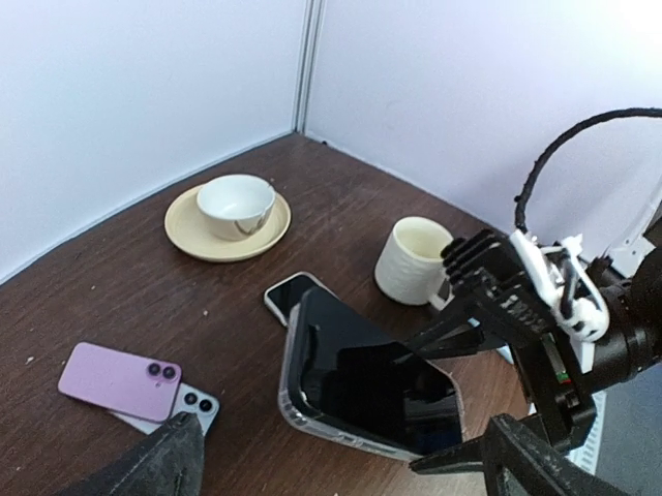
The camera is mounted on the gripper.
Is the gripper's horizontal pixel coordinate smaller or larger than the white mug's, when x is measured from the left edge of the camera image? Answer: Smaller.
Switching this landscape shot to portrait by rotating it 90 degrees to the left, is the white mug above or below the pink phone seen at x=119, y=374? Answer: Above.
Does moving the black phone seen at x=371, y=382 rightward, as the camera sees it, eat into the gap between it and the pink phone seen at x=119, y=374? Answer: No.
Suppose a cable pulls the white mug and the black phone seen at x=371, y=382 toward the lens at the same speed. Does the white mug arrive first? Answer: No.
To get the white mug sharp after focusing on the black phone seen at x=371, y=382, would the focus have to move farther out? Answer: Yes.
